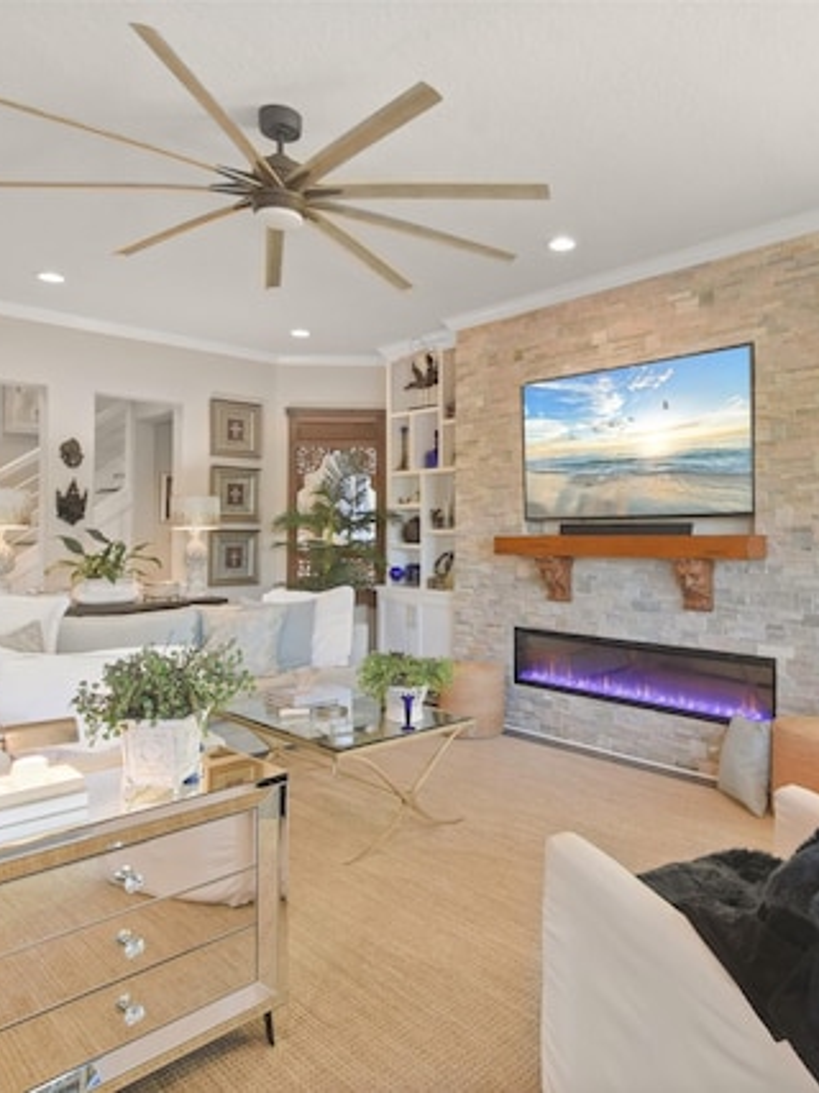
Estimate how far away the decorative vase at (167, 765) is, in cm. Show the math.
Endpoints: (161, 719), (161, 801)
Actual size ~ 20.1 cm
Size in pixels = 801 - 719 = 82 px
Focal length ~ 740 px
Depth = focal length * actual size / size in pixels = 740 * 20.1 / 82 = 181.4 cm
